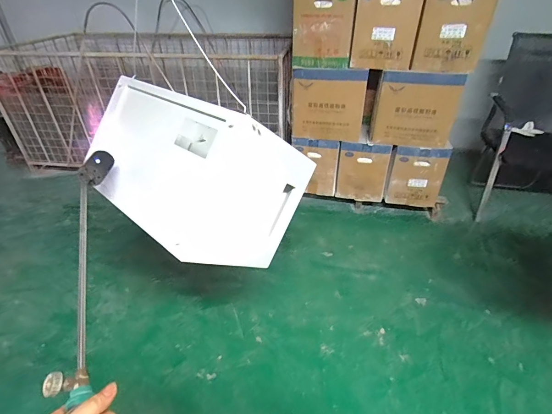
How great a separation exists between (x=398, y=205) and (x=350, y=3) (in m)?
1.116

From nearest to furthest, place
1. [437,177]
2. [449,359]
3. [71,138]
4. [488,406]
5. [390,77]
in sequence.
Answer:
[488,406], [449,359], [390,77], [437,177], [71,138]

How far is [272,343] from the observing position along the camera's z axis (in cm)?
128.6

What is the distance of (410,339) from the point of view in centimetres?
130.2

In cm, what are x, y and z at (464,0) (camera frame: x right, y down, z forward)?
(78.3, -85.9, 133.3)

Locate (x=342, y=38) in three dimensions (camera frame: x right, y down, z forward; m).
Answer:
(0.315, -0.796, 1.514)

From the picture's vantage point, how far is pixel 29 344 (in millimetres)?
1298

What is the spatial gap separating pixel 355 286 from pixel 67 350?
125.8 centimetres

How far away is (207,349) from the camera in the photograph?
1.273 metres

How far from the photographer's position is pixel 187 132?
1.089m

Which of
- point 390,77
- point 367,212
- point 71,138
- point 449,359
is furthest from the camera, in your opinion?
point 71,138

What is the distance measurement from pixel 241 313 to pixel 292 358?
30.1 centimetres

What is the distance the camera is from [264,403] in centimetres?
110.2

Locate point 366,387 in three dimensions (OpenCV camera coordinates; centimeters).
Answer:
(32.8, 65.4, 116.1)

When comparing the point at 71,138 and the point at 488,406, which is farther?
the point at 71,138

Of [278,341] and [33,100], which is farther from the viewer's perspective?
[33,100]

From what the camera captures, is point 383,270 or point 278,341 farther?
point 383,270

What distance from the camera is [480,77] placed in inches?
88.97

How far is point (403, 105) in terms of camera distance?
1600 millimetres

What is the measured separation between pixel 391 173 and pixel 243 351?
123.4cm

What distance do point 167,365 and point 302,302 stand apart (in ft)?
2.066

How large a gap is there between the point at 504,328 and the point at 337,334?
683mm

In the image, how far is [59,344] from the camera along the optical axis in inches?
50.95
